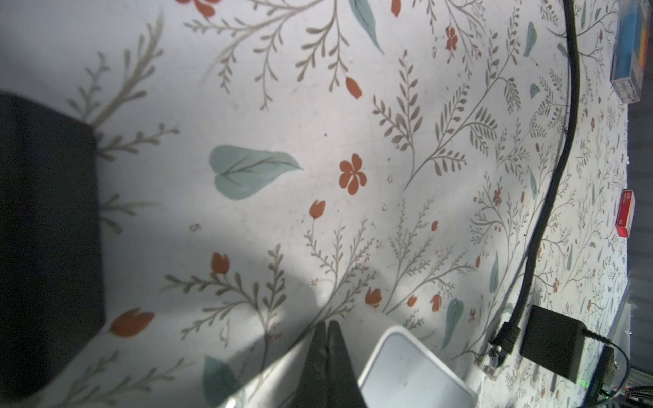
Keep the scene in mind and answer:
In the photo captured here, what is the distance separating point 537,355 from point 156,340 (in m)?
0.302

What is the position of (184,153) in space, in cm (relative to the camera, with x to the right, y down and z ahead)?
(-4.5, -1.5, 7.3)

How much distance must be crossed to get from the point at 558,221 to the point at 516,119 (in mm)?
148

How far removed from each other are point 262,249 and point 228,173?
0.029m

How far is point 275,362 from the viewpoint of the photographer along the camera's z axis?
0.093 metres

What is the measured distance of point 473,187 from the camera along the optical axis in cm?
16.2

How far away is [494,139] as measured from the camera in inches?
6.82

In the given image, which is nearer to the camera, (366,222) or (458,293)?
(366,222)

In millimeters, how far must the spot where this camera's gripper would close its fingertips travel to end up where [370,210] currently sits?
56

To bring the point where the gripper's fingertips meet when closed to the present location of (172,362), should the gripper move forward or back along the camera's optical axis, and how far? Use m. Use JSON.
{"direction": "back", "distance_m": 0.019}

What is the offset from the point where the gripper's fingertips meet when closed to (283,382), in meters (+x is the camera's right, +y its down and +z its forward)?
(-0.017, 0.019, 0.001)

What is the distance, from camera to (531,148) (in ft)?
0.685

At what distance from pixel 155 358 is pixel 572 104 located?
1.279 feet

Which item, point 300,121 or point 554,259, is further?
point 554,259

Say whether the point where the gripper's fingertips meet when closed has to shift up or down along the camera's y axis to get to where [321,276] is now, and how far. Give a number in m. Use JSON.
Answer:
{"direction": "up", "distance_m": 0.021}

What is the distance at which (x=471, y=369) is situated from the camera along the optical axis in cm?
17.6

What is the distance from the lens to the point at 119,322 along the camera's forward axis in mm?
67

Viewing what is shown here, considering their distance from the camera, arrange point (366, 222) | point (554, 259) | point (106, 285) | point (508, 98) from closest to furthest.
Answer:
point (106, 285)
point (366, 222)
point (508, 98)
point (554, 259)

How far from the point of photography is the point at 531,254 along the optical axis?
213mm

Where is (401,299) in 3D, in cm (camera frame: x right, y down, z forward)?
(4.2, 5.1, 13.0)

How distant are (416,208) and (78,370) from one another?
0.144m

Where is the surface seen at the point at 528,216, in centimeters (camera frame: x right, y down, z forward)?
(18.8, 1.1, 21.3)

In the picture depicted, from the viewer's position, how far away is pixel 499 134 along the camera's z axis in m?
0.177

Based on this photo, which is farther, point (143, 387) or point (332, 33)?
point (332, 33)

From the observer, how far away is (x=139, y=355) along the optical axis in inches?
2.76

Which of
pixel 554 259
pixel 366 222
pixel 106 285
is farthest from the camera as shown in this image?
pixel 554 259

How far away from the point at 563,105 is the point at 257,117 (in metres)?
0.326
